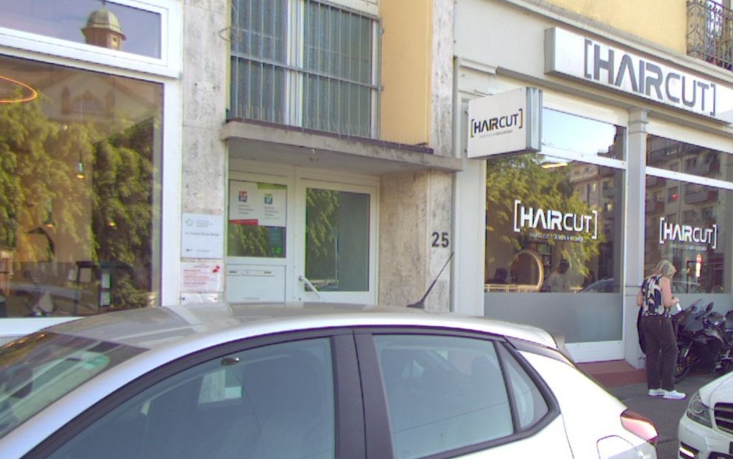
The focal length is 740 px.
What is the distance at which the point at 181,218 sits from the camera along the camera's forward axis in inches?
249

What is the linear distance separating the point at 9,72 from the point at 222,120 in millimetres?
1734

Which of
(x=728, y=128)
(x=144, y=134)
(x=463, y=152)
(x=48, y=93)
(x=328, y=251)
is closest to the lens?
(x=144, y=134)

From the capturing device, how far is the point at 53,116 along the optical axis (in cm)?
1045

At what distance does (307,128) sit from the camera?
6.75 m

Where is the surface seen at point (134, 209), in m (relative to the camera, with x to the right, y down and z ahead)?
(-2.20, -0.17, 7.58)

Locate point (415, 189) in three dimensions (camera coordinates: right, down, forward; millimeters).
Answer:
(535, -404, 7960)

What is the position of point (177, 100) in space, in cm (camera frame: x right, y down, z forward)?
(-151, -100, 643)

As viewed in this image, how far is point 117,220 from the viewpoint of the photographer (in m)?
7.97

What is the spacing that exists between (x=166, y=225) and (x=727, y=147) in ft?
29.4

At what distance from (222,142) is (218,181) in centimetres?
96

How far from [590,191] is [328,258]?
3.76 meters

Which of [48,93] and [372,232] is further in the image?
[48,93]

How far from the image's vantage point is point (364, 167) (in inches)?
323

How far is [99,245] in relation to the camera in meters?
8.54

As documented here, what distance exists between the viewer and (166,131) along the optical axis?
6.35m

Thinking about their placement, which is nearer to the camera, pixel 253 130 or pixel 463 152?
pixel 253 130

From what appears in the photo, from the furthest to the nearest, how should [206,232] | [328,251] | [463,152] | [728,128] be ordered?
[728,128]
[328,251]
[463,152]
[206,232]

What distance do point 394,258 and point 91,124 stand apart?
369 centimetres

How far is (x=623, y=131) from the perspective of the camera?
1002cm

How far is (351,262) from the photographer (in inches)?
352

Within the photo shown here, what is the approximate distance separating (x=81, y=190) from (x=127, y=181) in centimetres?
181

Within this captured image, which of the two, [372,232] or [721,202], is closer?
[372,232]
